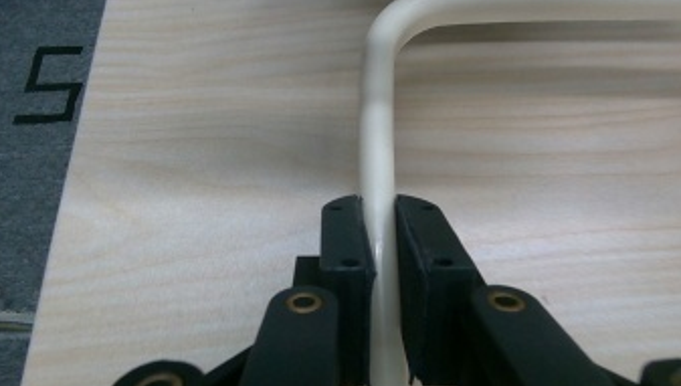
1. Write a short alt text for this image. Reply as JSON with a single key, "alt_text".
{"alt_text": "Black gripper jaws around a bent cream-coloured bar above a pale wood-grain surface"}
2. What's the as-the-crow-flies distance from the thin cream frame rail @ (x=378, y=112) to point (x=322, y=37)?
Roughly 64mm.
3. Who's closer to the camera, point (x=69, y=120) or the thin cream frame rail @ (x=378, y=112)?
The thin cream frame rail @ (x=378, y=112).
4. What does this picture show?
A black two-fingered gripper has its jaws on either side of a smooth, cream-coloured bent bar over a light wood-grain surface, with a dark grey textured area at the left.
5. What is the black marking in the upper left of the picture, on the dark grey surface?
It is an angular shape made of black strips that looks like the letter S or the number 5.
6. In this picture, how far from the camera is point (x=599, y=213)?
Roughly 138mm.
